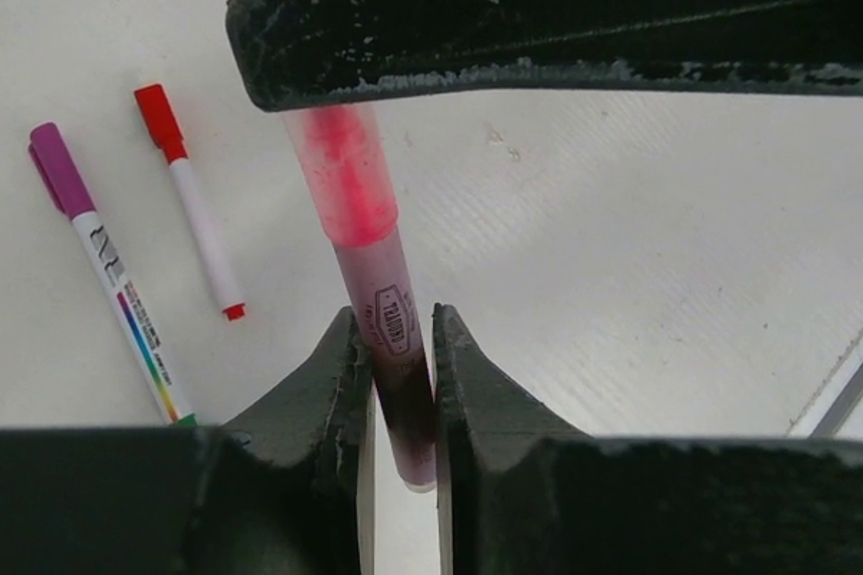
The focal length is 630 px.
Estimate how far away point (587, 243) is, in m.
0.30
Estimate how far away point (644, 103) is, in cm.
32.1
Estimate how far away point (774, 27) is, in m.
0.06
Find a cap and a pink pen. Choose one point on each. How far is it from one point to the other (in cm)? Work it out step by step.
Cap: at (50, 152), depth ≈ 25.2 cm
Pink pen: at (333, 131), depth ≈ 9.1 cm
Offset across the image ≈ 13.8 cm
Depth offset = 25.2 − 9.1 = 16.1 cm
Total distance = √(offset across the image² + depth offset²) = √(13.8² + 16.1²) = 21.2 cm
